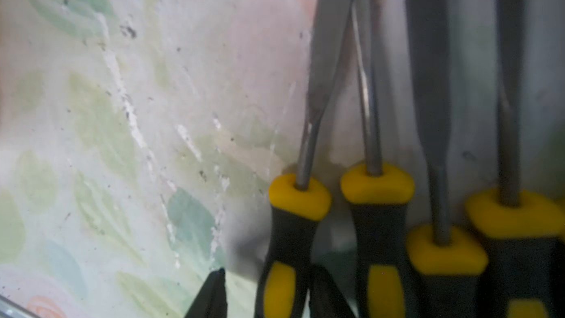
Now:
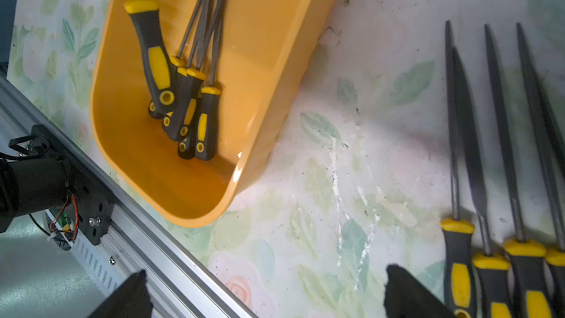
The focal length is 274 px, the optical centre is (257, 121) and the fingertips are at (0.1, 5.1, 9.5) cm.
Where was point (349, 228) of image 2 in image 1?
[179, 207]
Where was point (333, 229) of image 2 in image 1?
[154, 211]
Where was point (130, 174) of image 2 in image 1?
out of view
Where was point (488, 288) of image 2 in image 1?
[437, 307]
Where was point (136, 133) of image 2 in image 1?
out of view
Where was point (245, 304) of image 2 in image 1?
out of view
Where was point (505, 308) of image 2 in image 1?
out of view
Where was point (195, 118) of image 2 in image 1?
out of view
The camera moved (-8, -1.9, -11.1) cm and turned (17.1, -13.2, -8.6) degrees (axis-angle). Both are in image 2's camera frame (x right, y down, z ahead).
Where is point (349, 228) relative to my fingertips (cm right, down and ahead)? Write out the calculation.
Same point in image 1: (179, 207)
Lens distortion: small
Without the rotation = (179, 207) rotated by (-17.1, 13.2, 8.6) degrees = (218, 292)
Disparity in x = 218 − 349 = -131 px
Pixels from centre = 218 − 257 = -39 px
Depth = (focal length × move right − pixels from centre × move ahead) ÷ disparity = (274 × (-8) − (-39) × (-11.1)) ÷ (-131) = (-2192 − 432.9) ÷ (-131) = -2624.9 ÷ (-131) = 20.0 cm
Right of the camera ≈ 6.7 cm
Down from the camera ≈ 7.3 cm
Offset = (right, down, depth) − fingertips = (6.7, 7.3, 20.0) − (0.1, 5.1, 9.5) = (6.6, 2.2, 10.5) cm
If I closed now, would that point be between the fingertips? no
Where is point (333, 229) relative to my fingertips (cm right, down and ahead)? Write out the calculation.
Same point in image 1: (154, 211)
Lens distortion: small
Without the rotation = (154, 211) rotated by (-17.1, 13.2, 8.6) degrees = (193, 290)
Disparity in x = 193 − 333 = -140 px
Pixels from centre = 193 − 257 = -64 px
Depth = (focal length × move right − pixels from centre × move ahead) ÷ disparity = (274 × (-8) − (-64) × (-11.1)) ÷ (-140) = (-2192 − 710.4) ÷ (-140) = -2902.4 ÷ (-140) = 20.7 cm
Right of the camera ≈ 5.8 cm
Down from the camera ≈ 7.6 cm
Offset = (right, down, depth) − fingertips = (5.8, 7.6, 20.7) − (0.1, 5.1, 9.5) = (5.7, 2.5, 11.2) cm
If I closed now, would that point be between the fingertips? no
